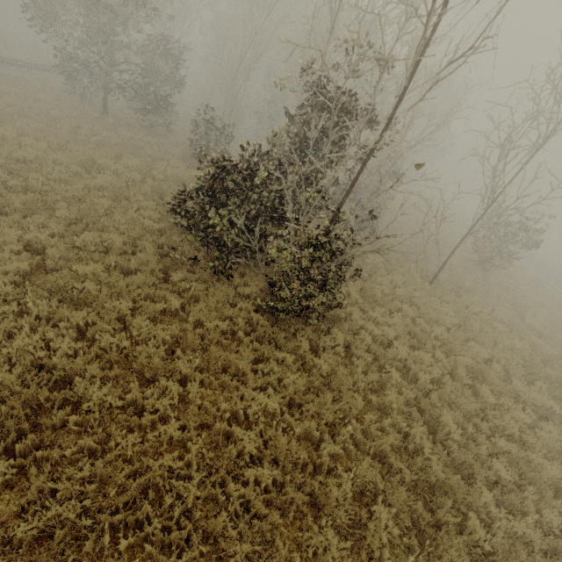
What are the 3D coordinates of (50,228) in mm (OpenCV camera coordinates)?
(-6389, -1448, 7789)

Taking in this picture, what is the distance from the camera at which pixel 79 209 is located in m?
8.70

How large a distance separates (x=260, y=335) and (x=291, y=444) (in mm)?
2649

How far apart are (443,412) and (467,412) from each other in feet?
3.59

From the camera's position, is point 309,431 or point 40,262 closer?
point 309,431

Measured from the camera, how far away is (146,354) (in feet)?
17.8

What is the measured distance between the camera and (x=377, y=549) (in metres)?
4.20

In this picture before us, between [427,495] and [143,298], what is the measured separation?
292 inches

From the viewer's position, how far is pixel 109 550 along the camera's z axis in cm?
353

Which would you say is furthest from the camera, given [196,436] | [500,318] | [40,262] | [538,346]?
[500,318]

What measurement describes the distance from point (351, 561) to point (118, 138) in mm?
19789

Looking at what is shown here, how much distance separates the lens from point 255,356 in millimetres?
6672

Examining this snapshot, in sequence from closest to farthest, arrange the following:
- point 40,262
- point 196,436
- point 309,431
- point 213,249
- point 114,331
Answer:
point 196,436, point 309,431, point 114,331, point 40,262, point 213,249

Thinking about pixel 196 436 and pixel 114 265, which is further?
pixel 114 265

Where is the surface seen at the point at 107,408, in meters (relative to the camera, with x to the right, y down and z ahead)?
(-3.02, 2.22, 4.89)

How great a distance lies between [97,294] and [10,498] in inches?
151

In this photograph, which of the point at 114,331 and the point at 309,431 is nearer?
the point at 309,431

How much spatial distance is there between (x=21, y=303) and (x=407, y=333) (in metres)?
10.8

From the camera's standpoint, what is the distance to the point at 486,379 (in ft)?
28.2

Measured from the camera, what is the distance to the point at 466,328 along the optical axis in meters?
11.2

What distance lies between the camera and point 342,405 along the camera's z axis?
6.17 meters

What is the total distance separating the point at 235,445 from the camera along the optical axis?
16.4ft
